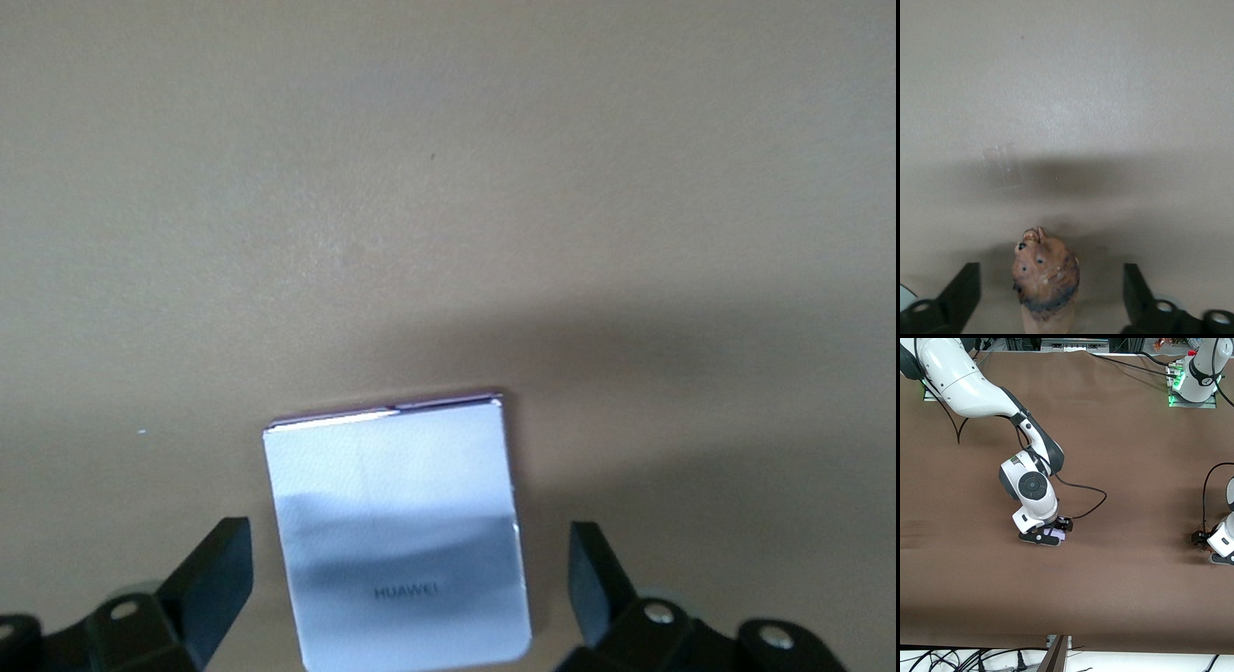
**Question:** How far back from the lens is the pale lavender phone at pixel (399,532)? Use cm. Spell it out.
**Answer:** Sixteen centimetres.

